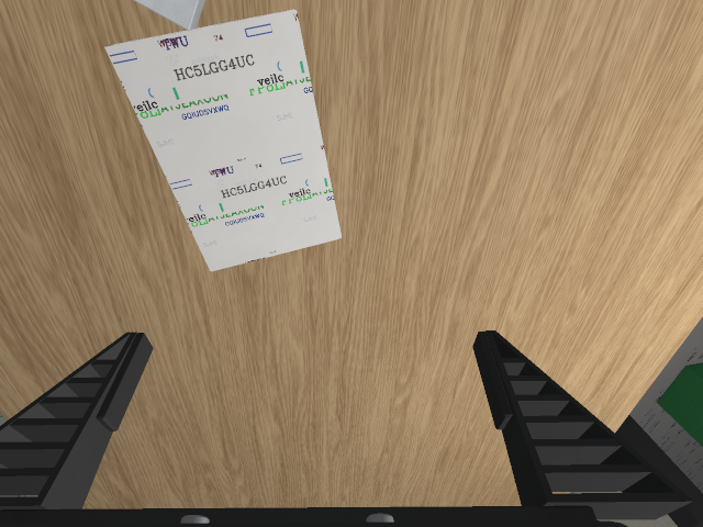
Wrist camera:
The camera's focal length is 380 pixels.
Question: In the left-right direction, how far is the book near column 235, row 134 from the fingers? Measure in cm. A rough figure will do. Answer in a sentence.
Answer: For the fingers to line up with the book near column 235, row 134, the hand should shift 7 centimetres to the left.

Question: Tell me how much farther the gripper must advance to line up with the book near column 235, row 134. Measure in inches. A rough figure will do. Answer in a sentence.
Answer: The axial distance from the jaws to the book near column 235, row 134 is 8 inches.

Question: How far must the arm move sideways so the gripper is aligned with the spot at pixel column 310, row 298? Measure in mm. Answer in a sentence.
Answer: The side-to-side move that centers the gripper on the spot at pixel column 310, row 298 is 31 millimetres to the left.

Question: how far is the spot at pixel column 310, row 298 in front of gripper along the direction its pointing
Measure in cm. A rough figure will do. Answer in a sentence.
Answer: The forward distance from the fingertips along the approach axis to the spot at pixel column 310, row 298 is 21 centimetres.

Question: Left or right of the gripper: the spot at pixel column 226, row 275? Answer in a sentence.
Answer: Aligning the TCP with the spot at pixel column 226, row 275 requires a shift to the left.

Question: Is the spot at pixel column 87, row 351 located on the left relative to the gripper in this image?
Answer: yes

